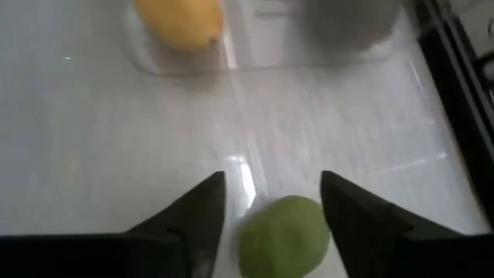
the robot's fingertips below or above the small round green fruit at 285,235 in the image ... Above.
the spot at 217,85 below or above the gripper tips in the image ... Above.
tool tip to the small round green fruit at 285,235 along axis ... 1.2 centimetres.
